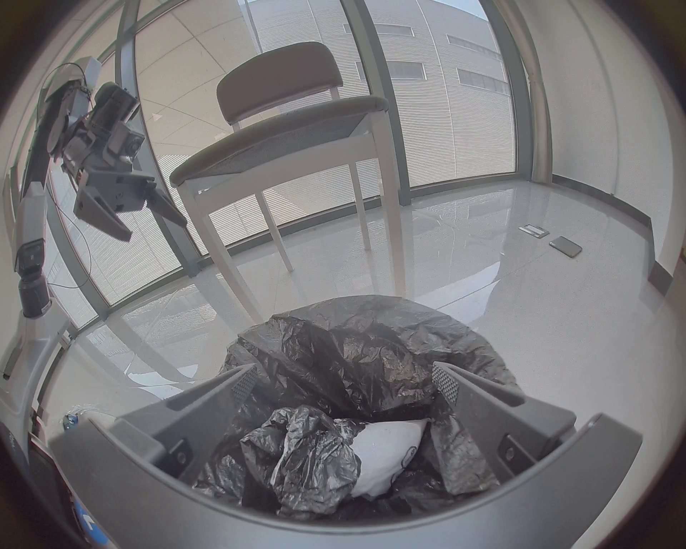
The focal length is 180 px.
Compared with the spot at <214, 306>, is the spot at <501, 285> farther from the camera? no
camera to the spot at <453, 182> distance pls Estimated at 114.8 cm.
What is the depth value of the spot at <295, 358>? Roughly 16.3 cm.
